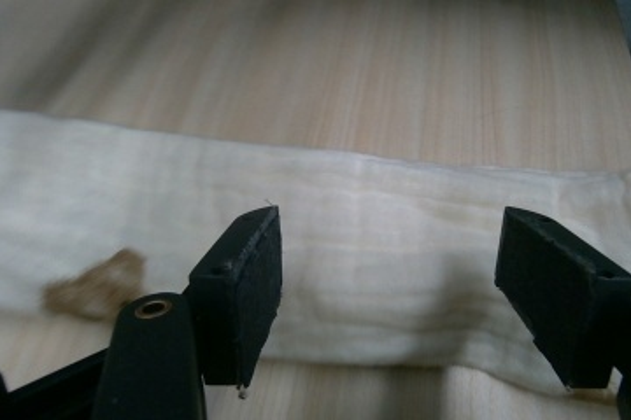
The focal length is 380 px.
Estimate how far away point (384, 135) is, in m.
0.164
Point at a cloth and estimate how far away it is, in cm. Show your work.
Position in the image: (100, 188)
Edge pixels: (329, 361), (347, 152)
Size in the image = √((347 - 329)² + (361 - 152)²) = 210 px
Real size ≈ 8.1 cm
Distance = focal length · real size / size in the image = 380 · 8.1 / 210 = 14.7 cm
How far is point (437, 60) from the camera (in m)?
0.187
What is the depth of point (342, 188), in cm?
15.0
